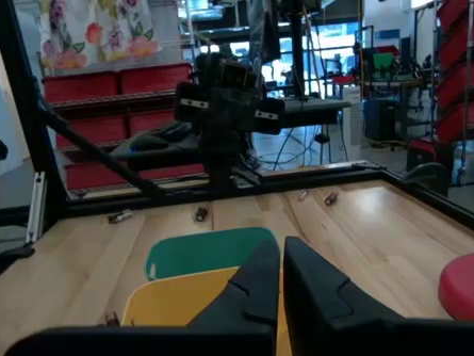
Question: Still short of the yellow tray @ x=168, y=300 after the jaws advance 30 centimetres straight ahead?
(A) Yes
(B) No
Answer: (B)

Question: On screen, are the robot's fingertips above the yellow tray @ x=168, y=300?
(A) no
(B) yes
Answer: (B)

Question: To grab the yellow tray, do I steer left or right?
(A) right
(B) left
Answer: (B)

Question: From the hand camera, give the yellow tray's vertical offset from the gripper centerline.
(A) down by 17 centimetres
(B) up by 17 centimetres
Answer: (A)

